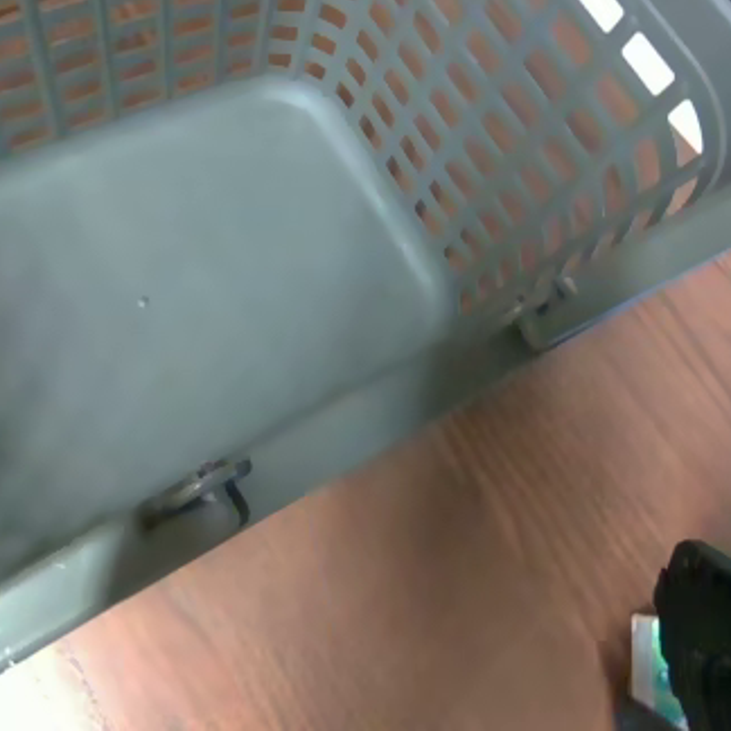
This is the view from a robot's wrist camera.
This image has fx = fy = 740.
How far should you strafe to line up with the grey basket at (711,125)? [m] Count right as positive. 0.152
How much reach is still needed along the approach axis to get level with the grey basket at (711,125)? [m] 0.210
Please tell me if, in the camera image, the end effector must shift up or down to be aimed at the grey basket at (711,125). up
